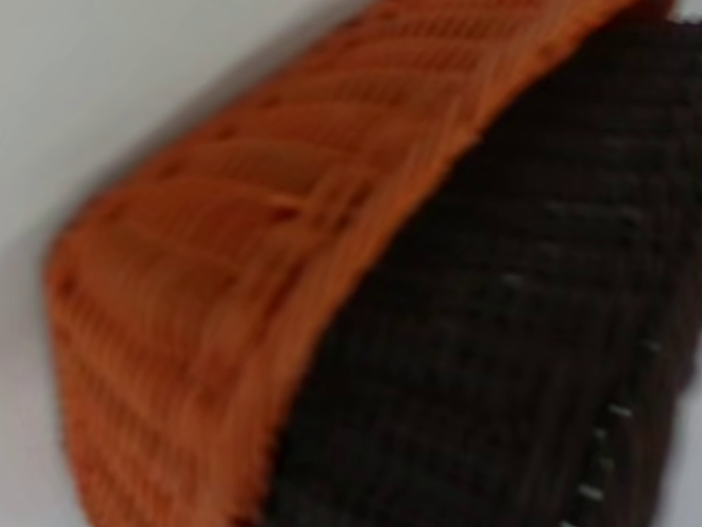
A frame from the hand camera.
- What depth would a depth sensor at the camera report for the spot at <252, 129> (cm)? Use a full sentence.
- Relative to the camera, the spot at <252, 129> sits at a depth of 26.9 centimeters.
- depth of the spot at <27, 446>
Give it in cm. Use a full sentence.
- The depth of the spot at <27, 446> is 29.2 centimeters.
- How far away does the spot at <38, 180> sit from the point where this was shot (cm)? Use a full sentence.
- The spot at <38, 180> sits 23.5 centimeters from the camera.
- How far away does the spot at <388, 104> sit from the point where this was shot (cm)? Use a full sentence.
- From the viewpoint of this photo, the spot at <388, 104> is 25.0 centimeters away.
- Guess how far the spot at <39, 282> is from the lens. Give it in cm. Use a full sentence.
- The photo places the spot at <39, 282> at a depth of 25.6 centimeters.
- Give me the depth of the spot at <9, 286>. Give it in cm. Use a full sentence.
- The range from the camera to the spot at <9, 286> is 24.6 centimeters.
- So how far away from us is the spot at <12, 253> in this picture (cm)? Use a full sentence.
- The spot at <12, 253> is at a depth of 24.1 centimeters.
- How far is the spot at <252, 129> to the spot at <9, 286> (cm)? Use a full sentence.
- The direct distance between the spot at <252, 129> and the spot at <9, 286> works out to 8.2 centimeters.
